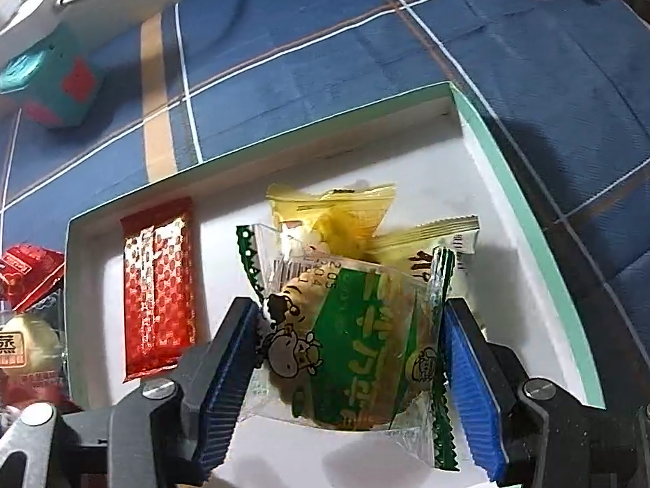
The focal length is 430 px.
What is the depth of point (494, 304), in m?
0.222
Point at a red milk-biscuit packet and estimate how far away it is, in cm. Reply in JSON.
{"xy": [28, 270], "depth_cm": 25.8}
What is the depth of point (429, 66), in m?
0.309
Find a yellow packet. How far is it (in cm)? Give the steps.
Position in the image: (337, 223)
Edges: (273, 222), (381, 222)
Span in pixels = 381 - 273 = 108 px
Real span ≈ 5.7 cm
Depth = focal length × real span / span in pixels = 430 × 5.7 / 108 = 22.7 cm
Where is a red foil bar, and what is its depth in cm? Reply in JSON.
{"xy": [160, 305], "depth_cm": 24.8}
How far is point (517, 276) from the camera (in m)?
0.226
